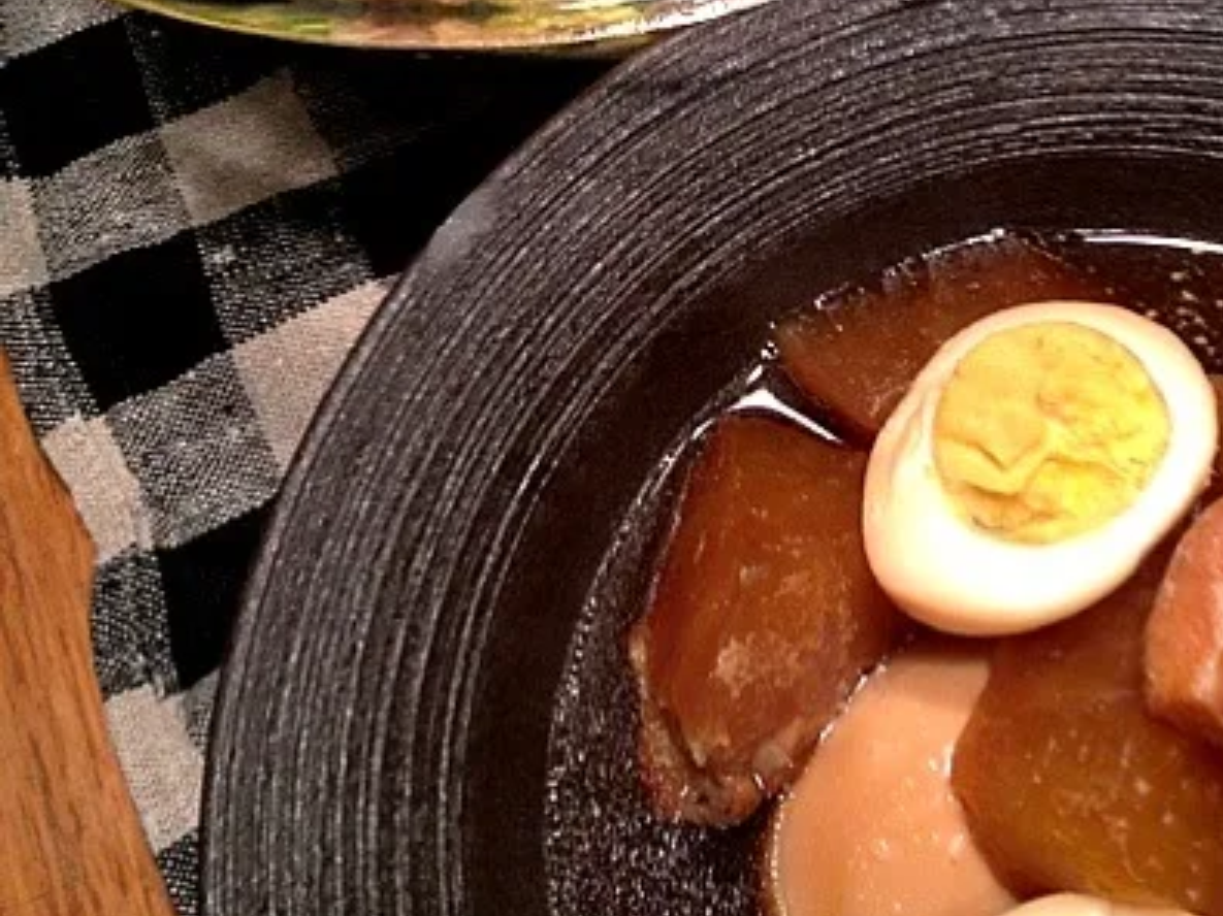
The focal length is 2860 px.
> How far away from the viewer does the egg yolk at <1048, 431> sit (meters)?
0.380 m.
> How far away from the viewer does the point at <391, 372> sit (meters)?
0.378 m.
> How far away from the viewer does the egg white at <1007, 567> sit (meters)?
0.375 m.
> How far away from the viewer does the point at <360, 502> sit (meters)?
0.373 m.
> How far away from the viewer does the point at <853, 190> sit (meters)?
0.404 m.
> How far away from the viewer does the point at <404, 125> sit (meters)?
0.449 m.
